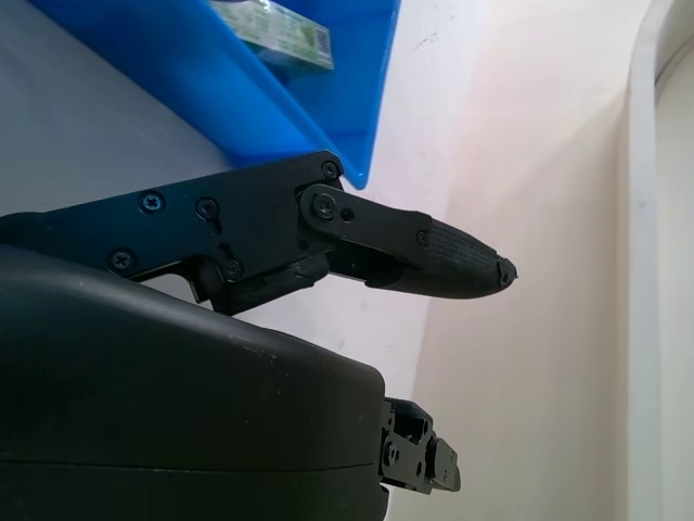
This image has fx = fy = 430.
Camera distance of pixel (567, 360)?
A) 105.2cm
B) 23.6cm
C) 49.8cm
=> C
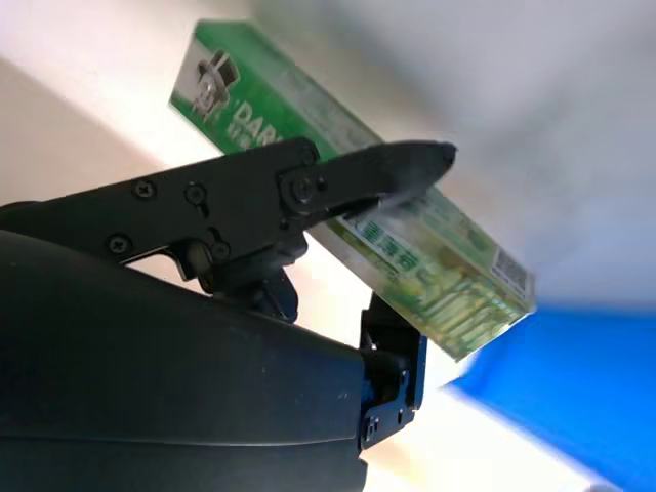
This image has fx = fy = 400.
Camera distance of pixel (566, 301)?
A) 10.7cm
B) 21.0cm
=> B
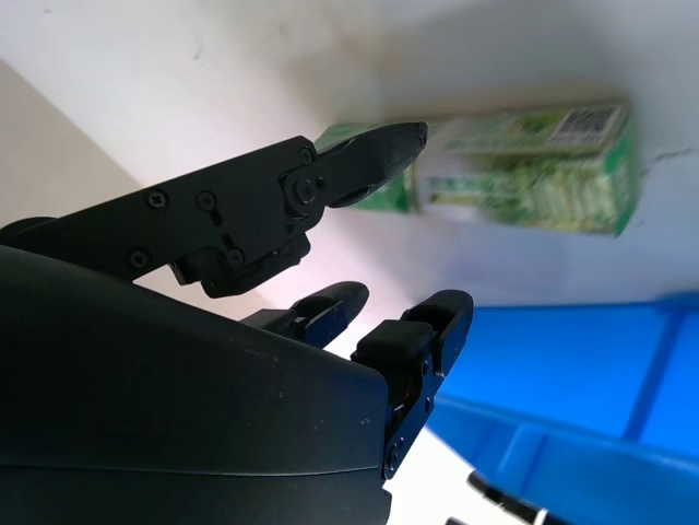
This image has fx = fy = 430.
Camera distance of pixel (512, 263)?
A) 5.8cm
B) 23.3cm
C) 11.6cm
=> B
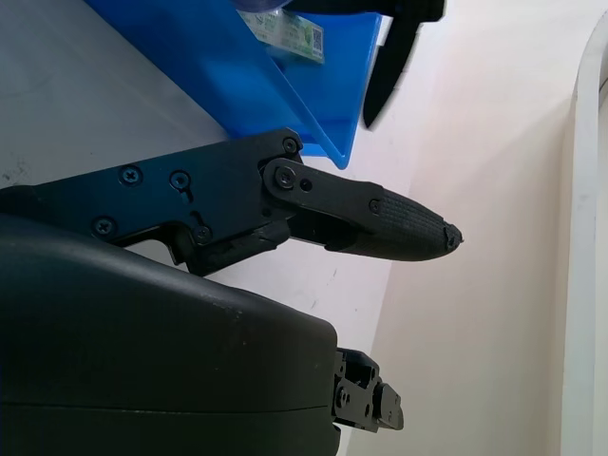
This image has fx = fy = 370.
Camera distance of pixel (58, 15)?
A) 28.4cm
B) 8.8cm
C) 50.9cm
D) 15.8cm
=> D
